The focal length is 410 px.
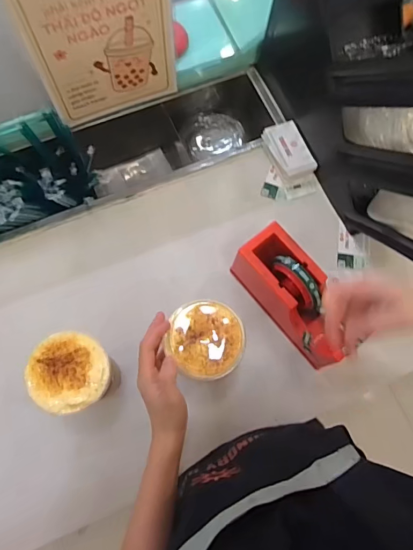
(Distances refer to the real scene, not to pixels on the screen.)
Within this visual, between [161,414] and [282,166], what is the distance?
0.446 m

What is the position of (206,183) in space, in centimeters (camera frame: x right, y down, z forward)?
(0.0, -15.7, 69.2)

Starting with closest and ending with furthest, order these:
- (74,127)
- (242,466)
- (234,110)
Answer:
1. (242,466)
2. (74,127)
3. (234,110)

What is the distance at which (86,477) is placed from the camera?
549mm

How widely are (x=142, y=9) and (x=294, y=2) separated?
21.4cm

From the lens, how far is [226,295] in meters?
0.630

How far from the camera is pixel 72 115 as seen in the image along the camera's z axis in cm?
68.1

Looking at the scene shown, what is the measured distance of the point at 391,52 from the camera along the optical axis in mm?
525

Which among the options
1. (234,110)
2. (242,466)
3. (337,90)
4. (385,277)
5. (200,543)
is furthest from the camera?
(234,110)

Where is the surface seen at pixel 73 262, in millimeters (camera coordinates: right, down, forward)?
(-211, -19, 641)

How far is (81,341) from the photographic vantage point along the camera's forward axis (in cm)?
46.2

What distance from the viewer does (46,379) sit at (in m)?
0.449

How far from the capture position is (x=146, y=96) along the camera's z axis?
0.713 m

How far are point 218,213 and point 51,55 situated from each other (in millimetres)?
334

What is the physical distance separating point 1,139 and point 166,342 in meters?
0.460

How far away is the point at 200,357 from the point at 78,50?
1.527 ft

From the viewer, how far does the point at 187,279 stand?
2.107 feet

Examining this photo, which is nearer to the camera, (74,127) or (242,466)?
(242,466)

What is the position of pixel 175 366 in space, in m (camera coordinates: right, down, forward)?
(-0.033, 0.095, 0.422)

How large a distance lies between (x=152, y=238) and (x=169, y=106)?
0.262m

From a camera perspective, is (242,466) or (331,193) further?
(331,193)

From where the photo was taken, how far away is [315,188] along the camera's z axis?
0.693 meters

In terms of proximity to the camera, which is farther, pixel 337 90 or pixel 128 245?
pixel 128 245
